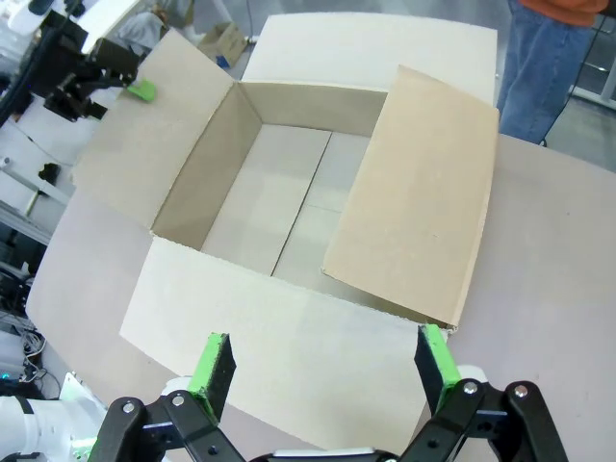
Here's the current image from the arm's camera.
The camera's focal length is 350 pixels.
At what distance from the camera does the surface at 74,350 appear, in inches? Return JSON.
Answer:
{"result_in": 19.4}
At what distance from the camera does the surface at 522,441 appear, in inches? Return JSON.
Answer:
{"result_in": 2.8}
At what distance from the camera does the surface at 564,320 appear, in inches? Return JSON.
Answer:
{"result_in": 12.5}
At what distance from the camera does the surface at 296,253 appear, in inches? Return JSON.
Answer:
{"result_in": 17.2}
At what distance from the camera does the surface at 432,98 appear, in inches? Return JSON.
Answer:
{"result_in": 12.4}
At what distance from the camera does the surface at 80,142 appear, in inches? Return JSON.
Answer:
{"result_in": 84.3}
